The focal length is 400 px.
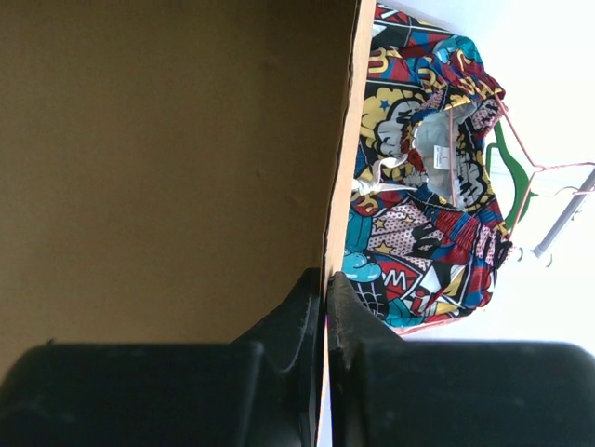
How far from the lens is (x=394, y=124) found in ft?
1.814

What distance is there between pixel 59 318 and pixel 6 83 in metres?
0.114

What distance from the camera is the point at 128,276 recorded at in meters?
0.197

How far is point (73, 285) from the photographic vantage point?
200mm

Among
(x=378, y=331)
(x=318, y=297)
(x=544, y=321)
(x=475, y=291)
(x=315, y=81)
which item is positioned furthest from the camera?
(x=544, y=321)

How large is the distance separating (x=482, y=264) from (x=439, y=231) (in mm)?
72

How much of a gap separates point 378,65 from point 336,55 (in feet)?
1.300

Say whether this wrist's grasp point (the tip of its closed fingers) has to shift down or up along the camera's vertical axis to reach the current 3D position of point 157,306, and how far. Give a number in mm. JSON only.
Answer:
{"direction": "down", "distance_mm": 19}

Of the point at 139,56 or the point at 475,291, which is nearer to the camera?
the point at 139,56

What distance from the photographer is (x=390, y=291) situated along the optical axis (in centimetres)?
51.3

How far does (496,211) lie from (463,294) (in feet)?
0.405

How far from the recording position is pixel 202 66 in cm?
19.6

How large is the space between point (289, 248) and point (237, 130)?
0.200 ft

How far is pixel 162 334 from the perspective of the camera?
0.191 meters

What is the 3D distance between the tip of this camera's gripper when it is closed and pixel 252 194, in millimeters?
63

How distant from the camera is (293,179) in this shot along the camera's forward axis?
190 millimetres

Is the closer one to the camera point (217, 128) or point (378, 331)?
point (378, 331)

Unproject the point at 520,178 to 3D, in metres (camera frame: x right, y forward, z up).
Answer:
(0.335, 0.579, 0.068)

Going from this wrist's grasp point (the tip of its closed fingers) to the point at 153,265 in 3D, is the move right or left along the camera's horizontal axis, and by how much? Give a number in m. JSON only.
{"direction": "left", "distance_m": 0.077}

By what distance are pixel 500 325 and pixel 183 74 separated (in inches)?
26.58

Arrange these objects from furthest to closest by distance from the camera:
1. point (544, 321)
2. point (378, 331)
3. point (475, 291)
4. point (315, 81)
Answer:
point (544, 321) > point (475, 291) > point (315, 81) > point (378, 331)

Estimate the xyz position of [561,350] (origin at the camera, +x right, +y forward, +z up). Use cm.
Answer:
(2.2, 3.2, -1.1)

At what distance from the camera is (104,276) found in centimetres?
19.8

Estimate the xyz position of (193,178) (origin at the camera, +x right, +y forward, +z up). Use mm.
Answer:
(-49, 196, 21)

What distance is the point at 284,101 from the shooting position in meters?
0.191

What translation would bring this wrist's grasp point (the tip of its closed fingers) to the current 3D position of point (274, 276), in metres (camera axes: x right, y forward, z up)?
(-0.019, 0.039, -0.004)
